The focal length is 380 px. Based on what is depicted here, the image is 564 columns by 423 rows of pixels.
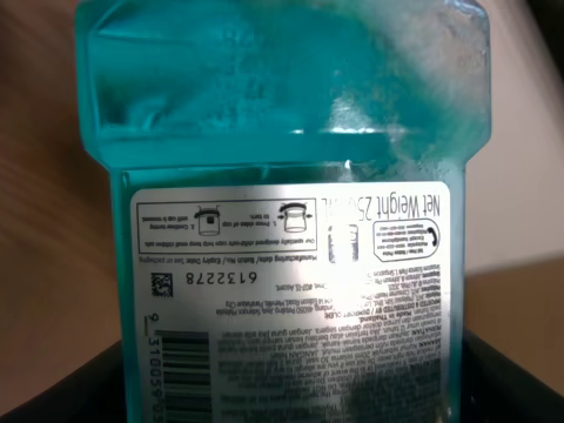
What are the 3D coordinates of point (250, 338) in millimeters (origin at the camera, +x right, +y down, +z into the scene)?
(-5, 21, 63)

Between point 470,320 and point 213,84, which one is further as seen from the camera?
point 470,320

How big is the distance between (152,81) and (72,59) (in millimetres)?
443

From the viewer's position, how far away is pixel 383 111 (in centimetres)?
6.8

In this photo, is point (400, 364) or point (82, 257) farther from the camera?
point (82, 257)

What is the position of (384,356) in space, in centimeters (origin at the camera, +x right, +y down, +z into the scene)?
(1.8, 2.5, 6.5)

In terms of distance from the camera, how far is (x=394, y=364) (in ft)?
0.215

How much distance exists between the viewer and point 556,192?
74.0cm

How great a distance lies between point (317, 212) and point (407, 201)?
17 millimetres

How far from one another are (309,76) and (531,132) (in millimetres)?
694

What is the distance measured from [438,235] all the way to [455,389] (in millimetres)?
30

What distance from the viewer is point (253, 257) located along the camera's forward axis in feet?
0.211

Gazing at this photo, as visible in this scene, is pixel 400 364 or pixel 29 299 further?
pixel 29 299

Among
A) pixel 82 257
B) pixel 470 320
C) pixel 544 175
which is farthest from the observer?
pixel 470 320

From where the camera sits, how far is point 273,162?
0.065 m

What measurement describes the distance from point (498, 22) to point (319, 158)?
54.2 cm

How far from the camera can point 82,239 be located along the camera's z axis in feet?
1.256

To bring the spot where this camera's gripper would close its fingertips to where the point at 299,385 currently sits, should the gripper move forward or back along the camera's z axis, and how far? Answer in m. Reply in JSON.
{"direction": "back", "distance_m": 0.032}

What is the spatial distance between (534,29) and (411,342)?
593 mm

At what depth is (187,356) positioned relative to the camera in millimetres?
64

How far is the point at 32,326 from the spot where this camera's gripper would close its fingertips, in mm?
330

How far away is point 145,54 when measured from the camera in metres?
0.066

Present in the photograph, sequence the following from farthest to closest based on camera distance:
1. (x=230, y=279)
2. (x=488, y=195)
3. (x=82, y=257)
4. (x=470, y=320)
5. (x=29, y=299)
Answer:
(x=470, y=320)
(x=488, y=195)
(x=82, y=257)
(x=29, y=299)
(x=230, y=279)

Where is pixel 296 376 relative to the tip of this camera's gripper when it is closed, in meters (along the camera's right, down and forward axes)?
(0.000, -0.006, -0.032)

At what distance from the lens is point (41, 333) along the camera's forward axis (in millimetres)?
337

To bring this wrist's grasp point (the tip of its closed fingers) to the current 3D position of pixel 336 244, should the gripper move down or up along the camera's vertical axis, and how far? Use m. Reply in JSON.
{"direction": "up", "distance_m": 0.028}

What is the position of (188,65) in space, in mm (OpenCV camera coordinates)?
(-16, -25, 65)
